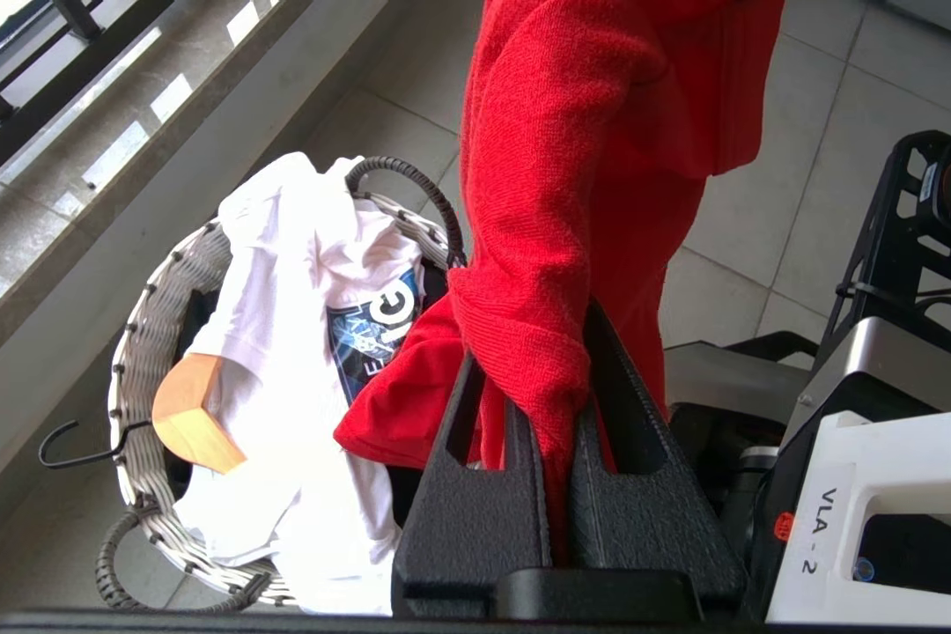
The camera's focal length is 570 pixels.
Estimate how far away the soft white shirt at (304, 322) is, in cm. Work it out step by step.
Real size ≈ 37.1 cm
Edge pixels: (282, 575), (318, 173)
Apparent size = √((318 - 282)² + (575 - 173)²) = 404 px
Distance = focal length · real size / apparent size = 570 · 37.1 / 404 = 52.3 cm
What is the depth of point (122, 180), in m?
0.65
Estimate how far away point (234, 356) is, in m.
0.53
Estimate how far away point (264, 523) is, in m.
0.48
